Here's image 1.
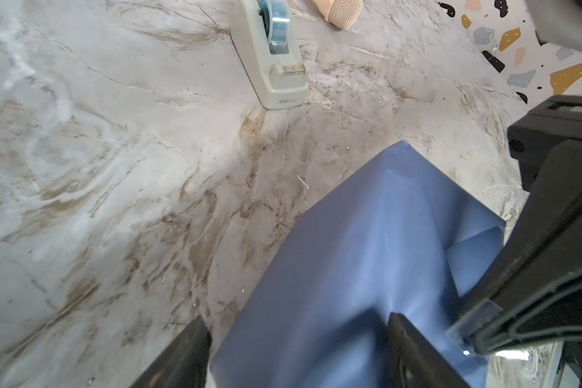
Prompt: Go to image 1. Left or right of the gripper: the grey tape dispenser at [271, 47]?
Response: left

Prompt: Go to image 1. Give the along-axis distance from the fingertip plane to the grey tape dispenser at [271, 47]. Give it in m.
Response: 0.234 meters

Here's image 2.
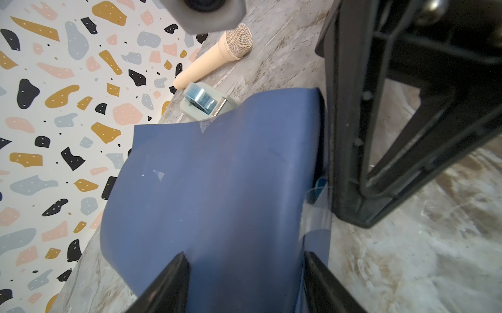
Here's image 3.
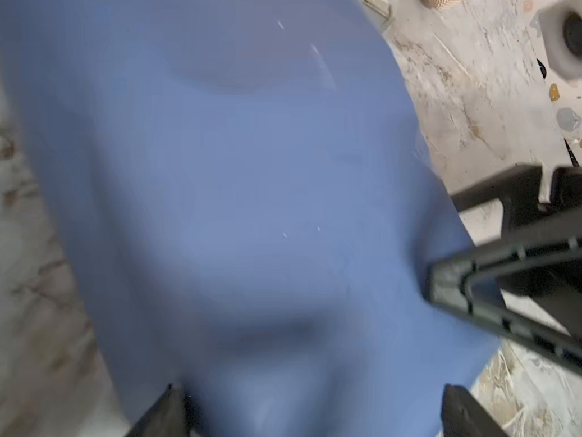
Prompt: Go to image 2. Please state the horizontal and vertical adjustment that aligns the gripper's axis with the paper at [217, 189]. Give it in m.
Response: 0.017 meters left / 0.028 meters up

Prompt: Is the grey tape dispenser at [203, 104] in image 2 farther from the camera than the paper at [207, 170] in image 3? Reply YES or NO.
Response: YES

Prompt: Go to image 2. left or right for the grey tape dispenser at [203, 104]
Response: left

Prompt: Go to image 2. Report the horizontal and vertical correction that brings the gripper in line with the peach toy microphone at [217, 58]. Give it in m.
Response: 0.053 meters left / 0.109 meters up

